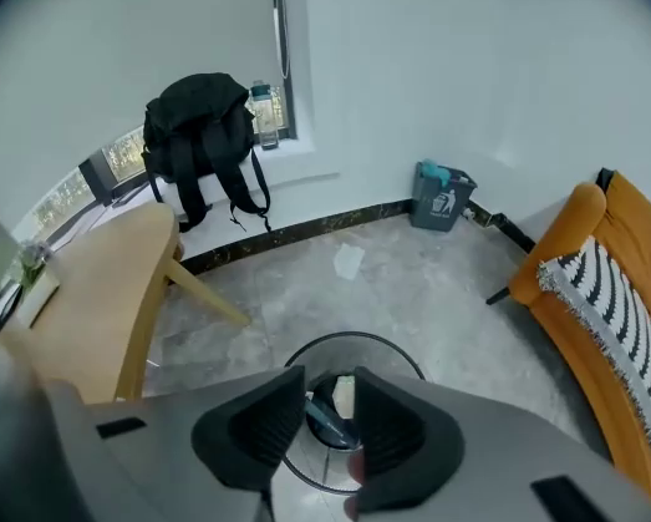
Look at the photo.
- Depth of the white scrap at (349, 261) from the viewer, in centimeters?
- I'd estimate 76.4 cm.
- Is pixel (213, 166) nearer the camera than pixel (336, 239) is?
- Yes
- Compute the depth of pixel (275, 299) in camera coordinates. I need it in centimeters.
- Around 64.5 cm.
- Tell me the distance from the viewpoint to pixel (430, 126). I need it in centimeters.
- That's 67.8 cm.
- Guess how far pixel (174, 221) is from the lens. I need it in centimeters.
- 21.7 cm.
- How far is pixel (385, 196) from me, looking through this camera, in centimeters?
- Close to 87.3 cm.
